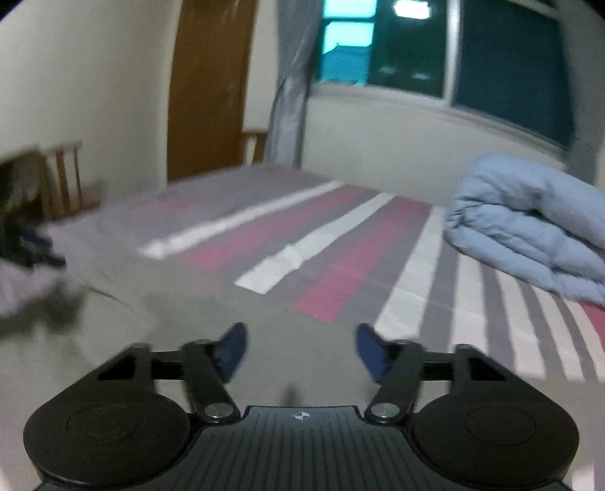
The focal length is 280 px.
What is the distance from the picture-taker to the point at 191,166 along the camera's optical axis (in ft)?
6.38

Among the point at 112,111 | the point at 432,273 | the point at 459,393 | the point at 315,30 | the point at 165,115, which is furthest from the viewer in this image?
the point at 165,115

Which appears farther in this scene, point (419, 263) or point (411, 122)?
point (411, 122)

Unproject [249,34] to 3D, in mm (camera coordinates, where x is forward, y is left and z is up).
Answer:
(1343, 328, 1436)

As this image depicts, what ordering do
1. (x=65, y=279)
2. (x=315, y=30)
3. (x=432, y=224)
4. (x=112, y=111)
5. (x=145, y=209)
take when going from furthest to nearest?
1. (x=112, y=111)
2. (x=315, y=30)
3. (x=432, y=224)
4. (x=145, y=209)
5. (x=65, y=279)

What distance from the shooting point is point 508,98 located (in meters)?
0.97

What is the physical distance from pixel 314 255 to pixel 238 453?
0.47 m

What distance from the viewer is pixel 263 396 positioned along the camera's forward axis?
0.815 feet

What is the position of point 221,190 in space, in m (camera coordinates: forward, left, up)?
(0.819, 0.243, 0.214)

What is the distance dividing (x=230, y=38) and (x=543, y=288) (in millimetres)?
2069

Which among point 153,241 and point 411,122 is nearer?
point 153,241

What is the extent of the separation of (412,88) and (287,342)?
1455 mm

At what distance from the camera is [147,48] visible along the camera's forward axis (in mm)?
1483

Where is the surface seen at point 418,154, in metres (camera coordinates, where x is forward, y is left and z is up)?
(1.295, -0.598, 0.549)

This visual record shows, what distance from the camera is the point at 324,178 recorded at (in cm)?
112.1

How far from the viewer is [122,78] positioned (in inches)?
57.24

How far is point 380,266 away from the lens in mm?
500

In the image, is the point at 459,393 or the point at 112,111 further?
the point at 112,111

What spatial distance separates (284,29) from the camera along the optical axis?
1181mm

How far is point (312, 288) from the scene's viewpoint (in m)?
0.42

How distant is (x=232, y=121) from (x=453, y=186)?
1.39m

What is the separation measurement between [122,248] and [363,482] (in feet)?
1.83

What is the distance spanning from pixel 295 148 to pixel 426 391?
149.5 cm
